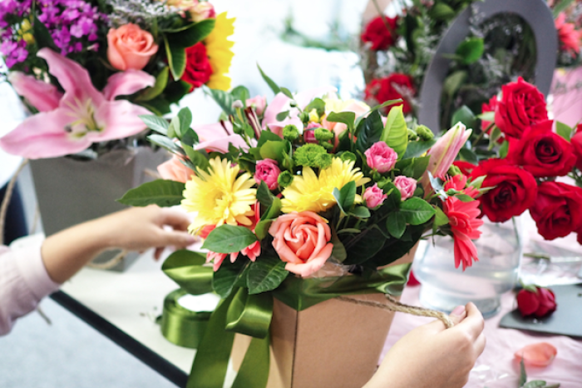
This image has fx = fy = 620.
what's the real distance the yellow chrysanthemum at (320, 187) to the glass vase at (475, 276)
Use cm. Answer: 42.2
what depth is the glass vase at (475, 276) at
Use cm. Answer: 97.3
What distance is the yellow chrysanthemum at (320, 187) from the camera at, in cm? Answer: 66.7
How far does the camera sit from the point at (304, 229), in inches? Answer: 25.9
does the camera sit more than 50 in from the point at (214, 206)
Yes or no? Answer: no
